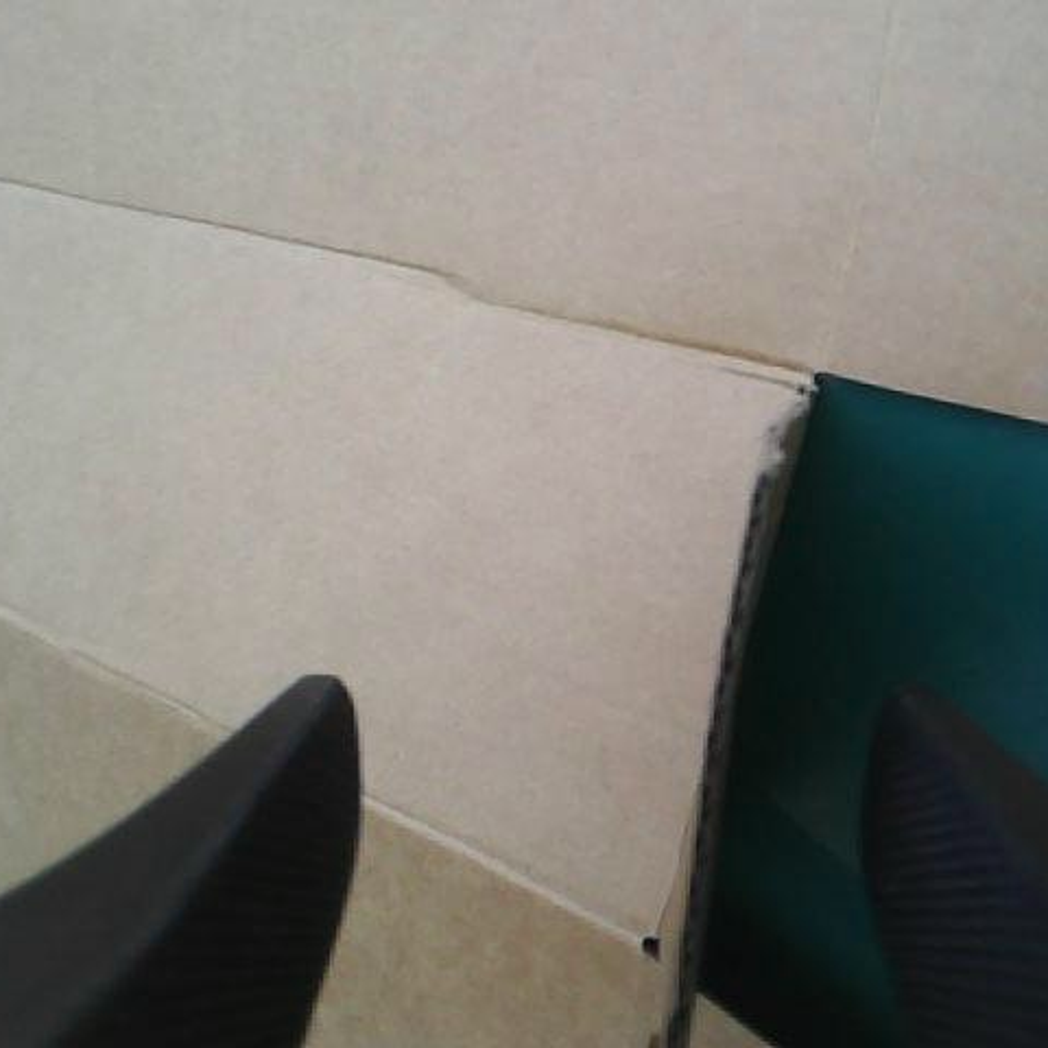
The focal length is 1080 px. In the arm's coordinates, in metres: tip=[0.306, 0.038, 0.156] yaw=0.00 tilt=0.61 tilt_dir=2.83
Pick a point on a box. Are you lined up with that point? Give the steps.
Box: pixel (341, 415)
Where the gripper would land if it went straight down: (856, 596)
Offset right in the image ≈ -0.120 m
Offset up in the image ≈ 0.021 m
Image right, in the arm's axes = (cos(yaw), sin(yaw)) = (cos(0.00), sin(0.00)) = (1.000, 0.000)
Image up, in the arm's axes = (-sin(yaw), cos(yaw)) = (0.000, 1.000)
Move = offset right × image right + offset up × image up = -0.120 × (1.000, 0.000) + 0.021 × (0.000, 1.000) = (-0.120, 0.021) m
Goal = tip + move = (0.306, 0.038) + (-0.120, 0.021) = (0.186, 0.059) m
Distance to move = √((-0.120)² + 0.021²) = 0.122 m
Lined up (within 0.02 m)? 0.122 ≥ 0.02, so no
